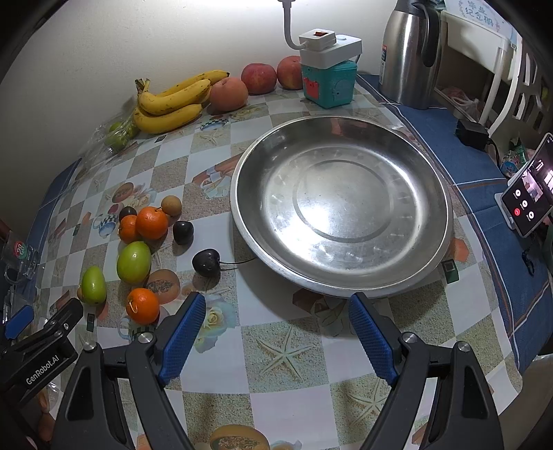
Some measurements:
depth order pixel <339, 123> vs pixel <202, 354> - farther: pixel <339, 123>
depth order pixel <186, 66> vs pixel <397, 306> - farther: pixel <186, 66>
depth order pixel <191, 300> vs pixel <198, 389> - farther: pixel <198, 389>
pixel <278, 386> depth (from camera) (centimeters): 14
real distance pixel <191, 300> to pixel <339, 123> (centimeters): 27
